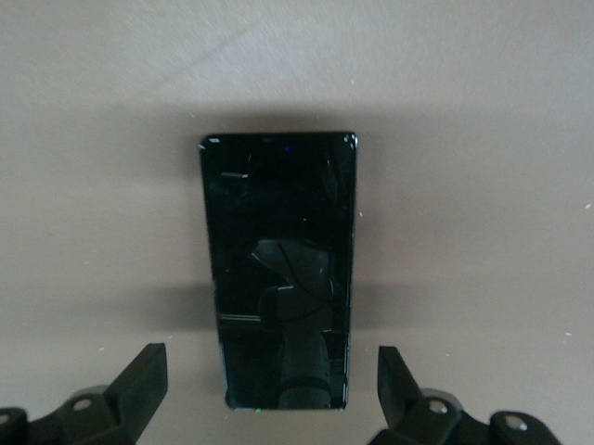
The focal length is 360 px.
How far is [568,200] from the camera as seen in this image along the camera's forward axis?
0.596ft

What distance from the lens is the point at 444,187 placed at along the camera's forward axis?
0.583 ft

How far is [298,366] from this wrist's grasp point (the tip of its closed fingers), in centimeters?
3.5

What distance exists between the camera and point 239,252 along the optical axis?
172mm

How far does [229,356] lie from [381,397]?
8.8 cm

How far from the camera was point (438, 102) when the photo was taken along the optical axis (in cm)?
16.4

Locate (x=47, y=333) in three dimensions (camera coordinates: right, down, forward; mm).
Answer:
(-142, 62, 201)

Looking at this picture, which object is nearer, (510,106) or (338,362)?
(510,106)

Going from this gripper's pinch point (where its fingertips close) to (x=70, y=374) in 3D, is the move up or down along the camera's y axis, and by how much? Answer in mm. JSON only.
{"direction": "down", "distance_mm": 30}

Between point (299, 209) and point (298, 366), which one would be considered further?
point (298, 366)

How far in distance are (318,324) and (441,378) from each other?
0.312ft

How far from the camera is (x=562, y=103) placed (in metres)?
0.165

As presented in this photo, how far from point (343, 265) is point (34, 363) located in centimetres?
19.0

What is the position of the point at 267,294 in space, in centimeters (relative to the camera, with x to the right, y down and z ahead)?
(-1.6, 3.5, 17.9)

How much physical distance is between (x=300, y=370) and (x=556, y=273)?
0.493 feet

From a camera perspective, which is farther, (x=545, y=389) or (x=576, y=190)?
(x=545, y=389)

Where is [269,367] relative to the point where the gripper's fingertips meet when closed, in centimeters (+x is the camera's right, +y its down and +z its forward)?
(-0.5, 1.8, 2.9)

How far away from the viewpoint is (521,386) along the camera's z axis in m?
0.223

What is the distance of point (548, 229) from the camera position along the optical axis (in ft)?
0.613

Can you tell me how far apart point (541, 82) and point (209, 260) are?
180 millimetres

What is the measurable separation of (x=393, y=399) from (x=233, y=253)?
0.094m

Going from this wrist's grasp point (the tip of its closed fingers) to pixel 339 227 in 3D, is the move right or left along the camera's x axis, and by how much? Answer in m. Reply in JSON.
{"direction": "right", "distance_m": 0.029}

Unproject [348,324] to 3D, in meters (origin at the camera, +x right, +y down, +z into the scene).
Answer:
(0.025, 0.052, 0.186)

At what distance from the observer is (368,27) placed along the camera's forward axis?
0.153 metres

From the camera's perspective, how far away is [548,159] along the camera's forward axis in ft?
0.571

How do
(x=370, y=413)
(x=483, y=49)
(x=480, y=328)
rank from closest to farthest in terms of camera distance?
(x=483, y=49), (x=480, y=328), (x=370, y=413)

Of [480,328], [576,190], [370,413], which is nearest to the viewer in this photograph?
[576,190]
